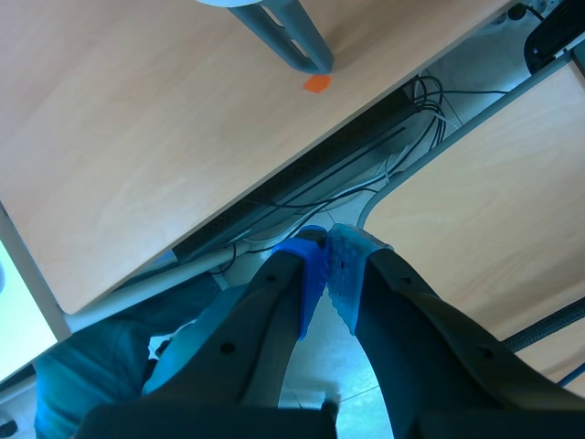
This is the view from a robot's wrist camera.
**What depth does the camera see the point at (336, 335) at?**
Its depth is about 113.7 centimeters.

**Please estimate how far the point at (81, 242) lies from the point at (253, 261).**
About 71.6 centimeters apart.

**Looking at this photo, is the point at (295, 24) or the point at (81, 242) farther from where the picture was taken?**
The point at (81, 242), it's more distant.

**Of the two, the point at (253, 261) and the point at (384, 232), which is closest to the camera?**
The point at (384, 232) is in front.

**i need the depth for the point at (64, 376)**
78.4 centimeters, roughly.

